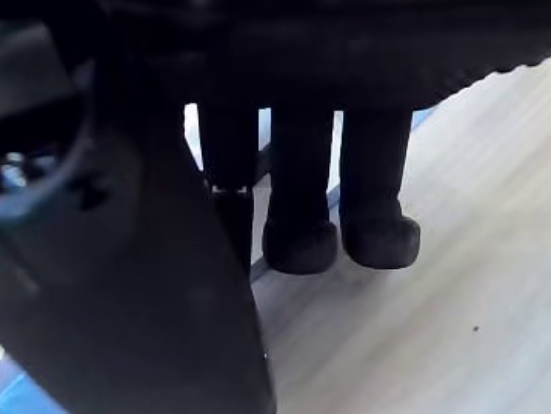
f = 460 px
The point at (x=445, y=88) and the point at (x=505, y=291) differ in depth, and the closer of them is the point at (x=445, y=88).
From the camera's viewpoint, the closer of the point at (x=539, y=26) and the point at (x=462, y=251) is the point at (x=539, y=26).
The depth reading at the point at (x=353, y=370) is 12.0 centimeters.
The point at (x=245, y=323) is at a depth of 6.7 centimeters.
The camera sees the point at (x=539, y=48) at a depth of 6.3 centimeters.
